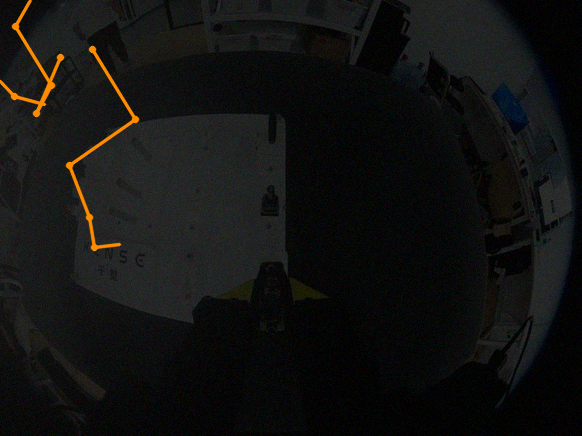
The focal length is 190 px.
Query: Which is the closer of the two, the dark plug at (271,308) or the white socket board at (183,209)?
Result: dark plug
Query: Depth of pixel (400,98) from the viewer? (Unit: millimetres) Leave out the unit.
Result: 307
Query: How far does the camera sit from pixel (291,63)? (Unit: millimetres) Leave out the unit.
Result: 293
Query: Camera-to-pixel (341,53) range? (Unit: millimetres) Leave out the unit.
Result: 999
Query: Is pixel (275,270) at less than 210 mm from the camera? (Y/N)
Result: Y
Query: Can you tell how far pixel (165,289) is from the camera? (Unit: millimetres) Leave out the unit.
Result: 163
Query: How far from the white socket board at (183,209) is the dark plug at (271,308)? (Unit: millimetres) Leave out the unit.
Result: 151
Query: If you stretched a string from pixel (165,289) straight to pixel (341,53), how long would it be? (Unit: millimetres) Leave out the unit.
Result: 1613
